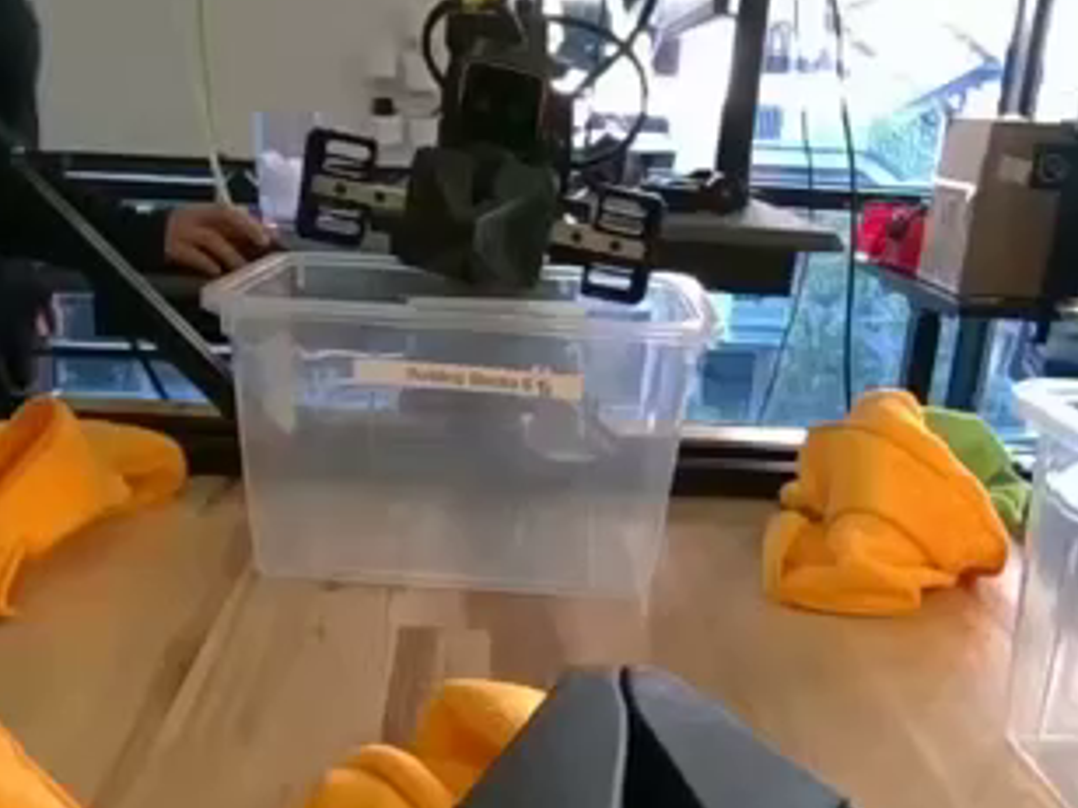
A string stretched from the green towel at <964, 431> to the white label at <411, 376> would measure 13.6 inches.
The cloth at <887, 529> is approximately 4.8 inches in width.
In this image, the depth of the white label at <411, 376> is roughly 21.3 inches.
